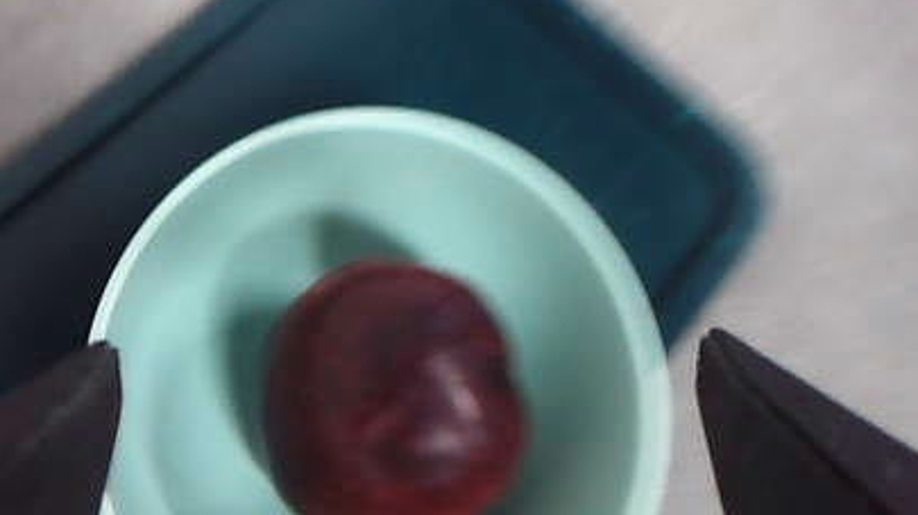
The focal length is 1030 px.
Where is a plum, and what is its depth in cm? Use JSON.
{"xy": [391, 402], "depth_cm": 21.3}
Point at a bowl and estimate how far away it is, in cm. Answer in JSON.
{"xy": [180, 255], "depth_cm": 23.6}
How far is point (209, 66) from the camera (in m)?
0.295
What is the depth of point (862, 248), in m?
0.316
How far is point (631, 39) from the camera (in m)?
0.329
